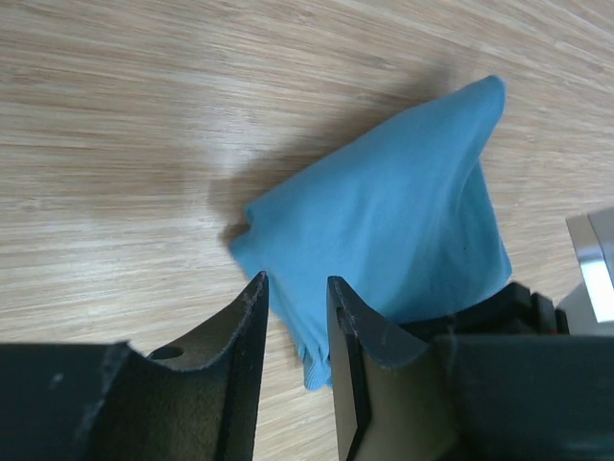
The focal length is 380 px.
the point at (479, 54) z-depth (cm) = 23
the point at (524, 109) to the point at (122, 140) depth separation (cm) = 13
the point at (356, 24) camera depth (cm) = 18
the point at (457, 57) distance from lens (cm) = 22
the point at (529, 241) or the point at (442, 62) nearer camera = point at (442, 62)
